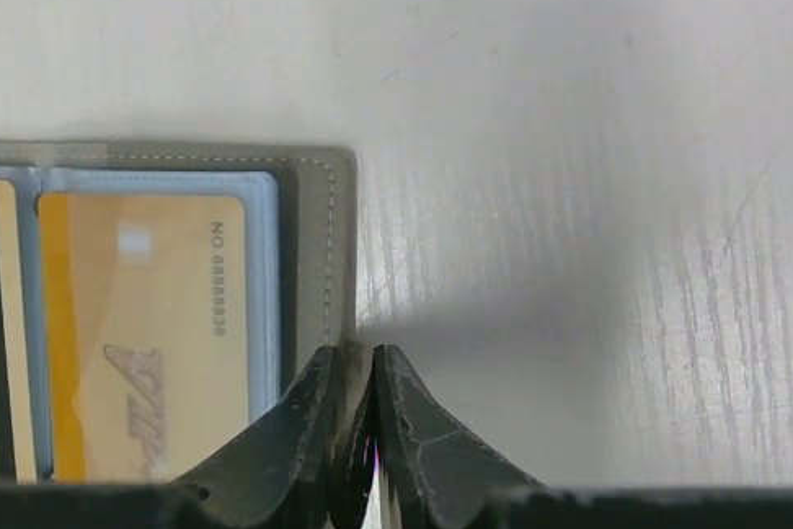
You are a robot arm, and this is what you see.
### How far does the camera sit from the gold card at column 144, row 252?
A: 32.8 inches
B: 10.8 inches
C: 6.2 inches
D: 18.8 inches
C

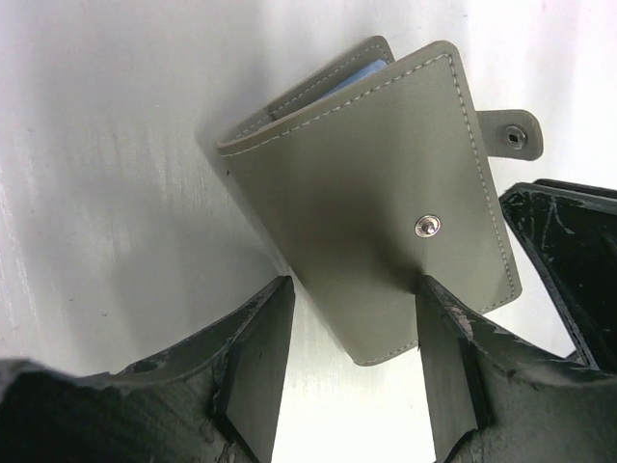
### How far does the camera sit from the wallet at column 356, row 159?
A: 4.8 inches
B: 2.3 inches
A

